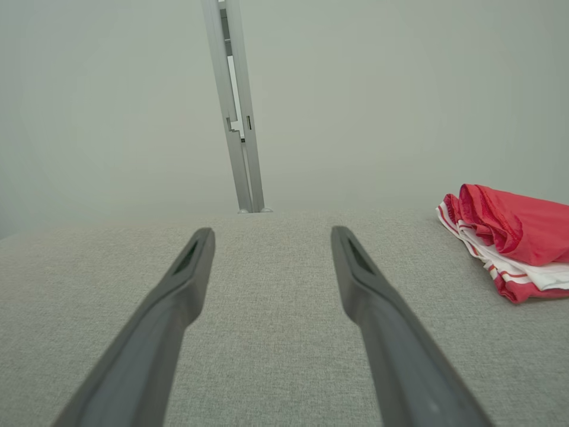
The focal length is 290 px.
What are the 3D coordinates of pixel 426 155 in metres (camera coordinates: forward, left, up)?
(0.760, -0.355, 0.146)

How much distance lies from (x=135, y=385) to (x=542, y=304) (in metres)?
0.358

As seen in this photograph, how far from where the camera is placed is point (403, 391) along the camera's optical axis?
0.061 m

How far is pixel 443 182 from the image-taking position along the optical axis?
0.786m

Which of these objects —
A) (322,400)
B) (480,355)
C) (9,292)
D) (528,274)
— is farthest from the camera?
(9,292)

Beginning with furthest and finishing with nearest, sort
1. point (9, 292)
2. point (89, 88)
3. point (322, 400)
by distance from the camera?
point (89, 88), point (9, 292), point (322, 400)

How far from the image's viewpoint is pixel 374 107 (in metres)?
0.722

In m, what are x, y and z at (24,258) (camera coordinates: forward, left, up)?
(0.446, 0.430, -0.076)

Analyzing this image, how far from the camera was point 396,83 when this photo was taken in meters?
0.695

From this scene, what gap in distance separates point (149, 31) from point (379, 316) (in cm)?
84.9

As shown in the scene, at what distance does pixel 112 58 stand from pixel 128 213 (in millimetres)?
453

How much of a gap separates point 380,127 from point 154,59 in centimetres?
59.1

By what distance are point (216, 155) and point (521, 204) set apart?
66.2cm

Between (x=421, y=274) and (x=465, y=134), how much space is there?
1.816 feet

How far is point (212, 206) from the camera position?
879mm

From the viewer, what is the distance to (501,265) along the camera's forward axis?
1.025 ft

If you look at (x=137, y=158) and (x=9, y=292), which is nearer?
(x=9, y=292)

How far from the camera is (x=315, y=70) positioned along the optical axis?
0.696m

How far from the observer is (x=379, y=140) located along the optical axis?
75.4 centimetres

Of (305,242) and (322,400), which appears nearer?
(322,400)

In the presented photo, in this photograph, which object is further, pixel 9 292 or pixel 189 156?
pixel 189 156

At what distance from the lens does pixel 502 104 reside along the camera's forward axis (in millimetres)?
694

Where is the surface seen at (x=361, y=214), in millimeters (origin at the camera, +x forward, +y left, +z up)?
(488, -125, -2)
